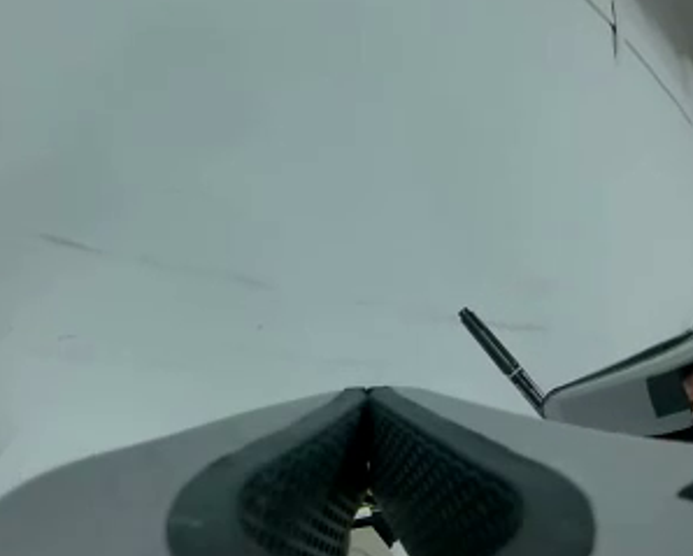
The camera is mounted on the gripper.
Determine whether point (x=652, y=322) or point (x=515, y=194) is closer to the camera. point (x=515, y=194)
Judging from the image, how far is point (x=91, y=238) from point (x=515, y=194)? about 82.4cm
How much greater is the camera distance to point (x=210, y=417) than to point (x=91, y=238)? about 9.3cm
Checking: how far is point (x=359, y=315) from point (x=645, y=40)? about 178.3cm
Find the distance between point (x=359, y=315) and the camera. about 61.8cm
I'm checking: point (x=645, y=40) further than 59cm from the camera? yes
